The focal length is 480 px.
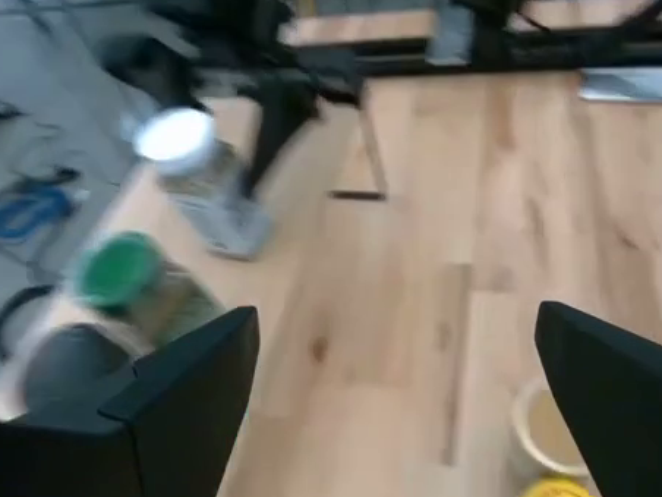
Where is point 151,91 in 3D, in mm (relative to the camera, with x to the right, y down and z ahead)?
(-123, -108, 333)

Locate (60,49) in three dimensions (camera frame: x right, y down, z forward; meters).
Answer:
(-1.593, -1.179, 2.875)

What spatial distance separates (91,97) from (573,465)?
8.973ft

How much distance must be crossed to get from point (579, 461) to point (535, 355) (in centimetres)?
15.9

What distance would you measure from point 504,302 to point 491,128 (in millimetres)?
258

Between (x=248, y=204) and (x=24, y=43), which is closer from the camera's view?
(x=248, y=204)

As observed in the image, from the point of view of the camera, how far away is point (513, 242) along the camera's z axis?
49.0cm

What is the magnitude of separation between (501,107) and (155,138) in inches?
18.94

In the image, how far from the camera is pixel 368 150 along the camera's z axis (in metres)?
0.627

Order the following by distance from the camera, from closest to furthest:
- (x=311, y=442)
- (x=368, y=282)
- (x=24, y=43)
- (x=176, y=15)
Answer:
(x=176, y=15)
(x=311, y=442)
(x=368, y=282)
(x=24, y=43)

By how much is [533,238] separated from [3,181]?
239.3cm

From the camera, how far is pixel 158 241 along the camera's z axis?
15.68 inches

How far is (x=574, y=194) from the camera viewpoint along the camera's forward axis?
508mm

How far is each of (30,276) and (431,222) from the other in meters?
1.733

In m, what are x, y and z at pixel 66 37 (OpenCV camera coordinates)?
(-1.605, -1.285, 2.959)

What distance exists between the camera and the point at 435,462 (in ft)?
1.258

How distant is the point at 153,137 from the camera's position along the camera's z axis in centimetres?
29.7

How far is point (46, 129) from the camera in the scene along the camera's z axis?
2374mm

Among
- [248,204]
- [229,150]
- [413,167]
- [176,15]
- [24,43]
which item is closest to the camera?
[176,15]

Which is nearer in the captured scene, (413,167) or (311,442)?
(311,442)

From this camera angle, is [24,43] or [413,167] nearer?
[413,167]

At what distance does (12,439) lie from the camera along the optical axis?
0.043m

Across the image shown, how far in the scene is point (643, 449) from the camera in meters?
0.070
